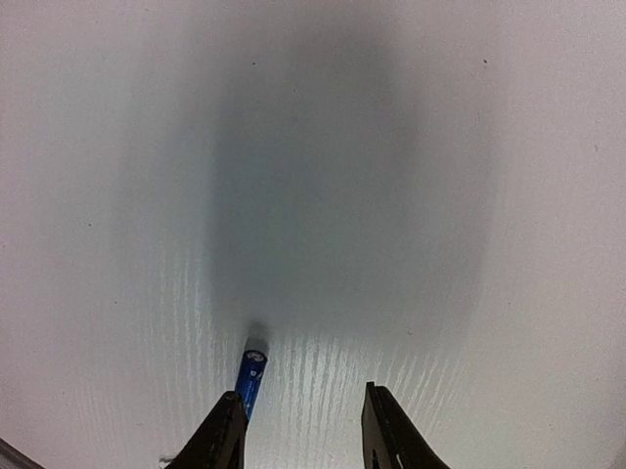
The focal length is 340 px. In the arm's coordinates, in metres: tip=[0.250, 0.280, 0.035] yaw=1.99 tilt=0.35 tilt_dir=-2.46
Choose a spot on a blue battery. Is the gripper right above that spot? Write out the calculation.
Blue battery: pixel (255, 361)
Going straight down, the gripper lands at: (313, 351)
Gap right in the image ≈ -0.023 m
Gap up in the image ≈ -0.002 m
Image right, in the arm's axes = (cos(yaw), sin(yaw)) = (cos(1.99), sin(1.99)) = (-0.407, 0.913)
Image up, in the arm's axes = (-sin(yaw), cos(yaw)) = (-0.913, -0.407)
Move = gap right × image right + gap up × image up = -0.023 × (-0.407, 0.913) + (-0.002) × (-0.913, -0.407) = (0.011, -0.020) m
Target = tip + move = (0.250, 0.280) + (0.011, -0.020) = (0.261, 0.260) m
Length of the move = √(0.011² + (-0.020)²) = 0.023 m
Lined up (within 0.02 m)? 0.023 ≥ 0.02, so no
